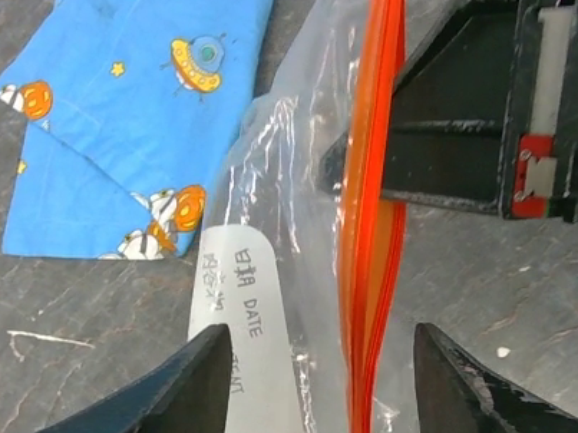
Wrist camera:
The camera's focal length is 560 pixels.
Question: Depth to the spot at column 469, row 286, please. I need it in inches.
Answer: 13.8

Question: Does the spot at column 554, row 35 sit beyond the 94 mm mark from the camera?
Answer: yes

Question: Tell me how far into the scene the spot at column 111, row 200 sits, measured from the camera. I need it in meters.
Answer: 0.418

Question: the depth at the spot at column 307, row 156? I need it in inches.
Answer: 8.1

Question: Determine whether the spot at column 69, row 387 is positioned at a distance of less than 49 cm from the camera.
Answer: yes

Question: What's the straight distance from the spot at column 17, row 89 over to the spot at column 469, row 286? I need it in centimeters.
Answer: 37.6

